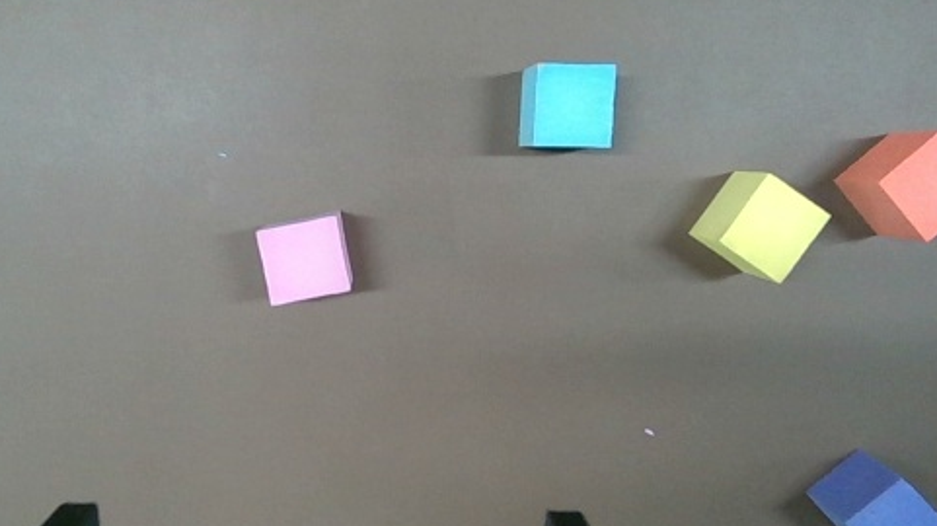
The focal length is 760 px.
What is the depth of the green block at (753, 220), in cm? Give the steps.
Physical size ≈ 7.8 cm
Edge pixels: (717, 195), (802, 254)
Size in the image = √((802 - 717)² + (254 - 195)²) = 103 px
Distance = focal length × physical size / size in the image = 760 × 7.8 / 103 = 57.6 cm
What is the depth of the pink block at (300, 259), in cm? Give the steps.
Physical size ≈ 6.5 cm
Edge pixels: (264, 267), (346, 251)
Size in the image = √((346 - 264)² + (267 - 251)²) = 84 px
Distance = focal length × physical size / size in the image = 760 × 6.5 / 84 = 58.8 cm
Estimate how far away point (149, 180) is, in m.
0.633
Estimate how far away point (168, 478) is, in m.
0.672
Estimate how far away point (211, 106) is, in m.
0.623
